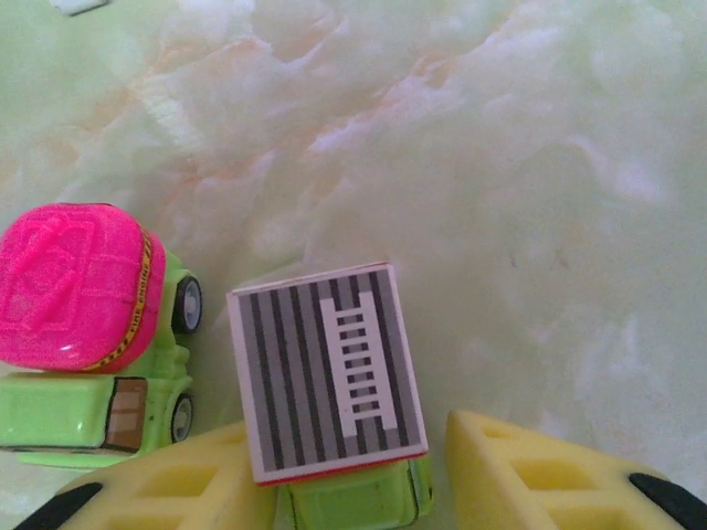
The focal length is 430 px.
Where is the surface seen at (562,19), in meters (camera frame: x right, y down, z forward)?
(0.055, -0.066, 0.114)

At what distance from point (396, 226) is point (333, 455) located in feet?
0.19

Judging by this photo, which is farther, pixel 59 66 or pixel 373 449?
pixel 59 66

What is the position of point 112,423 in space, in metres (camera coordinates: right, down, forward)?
(-0.041, 0.027, 0.072)

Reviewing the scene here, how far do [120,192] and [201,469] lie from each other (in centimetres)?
7.3

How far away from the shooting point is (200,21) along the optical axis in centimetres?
11.5

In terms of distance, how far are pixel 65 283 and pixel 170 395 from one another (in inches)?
1.18

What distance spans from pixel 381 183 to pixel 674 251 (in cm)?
7.3

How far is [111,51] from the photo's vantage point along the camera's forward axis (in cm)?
11.4

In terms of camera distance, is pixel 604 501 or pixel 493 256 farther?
pixel 493 256

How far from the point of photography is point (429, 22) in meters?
0.11

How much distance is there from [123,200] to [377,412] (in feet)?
0.28

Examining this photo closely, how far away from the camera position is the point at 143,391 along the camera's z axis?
3.13 inches

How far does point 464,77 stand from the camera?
0.11m

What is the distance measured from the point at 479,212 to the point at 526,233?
0.040 ft

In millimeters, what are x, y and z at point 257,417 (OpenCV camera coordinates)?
(-14, 22, 63)

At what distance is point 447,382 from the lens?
0.324 ft

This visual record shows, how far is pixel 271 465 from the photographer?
6.2 centimetres

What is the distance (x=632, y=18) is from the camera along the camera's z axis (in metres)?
0.11

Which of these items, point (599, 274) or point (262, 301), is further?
point (599, 274)

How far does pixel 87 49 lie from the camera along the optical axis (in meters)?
0.11
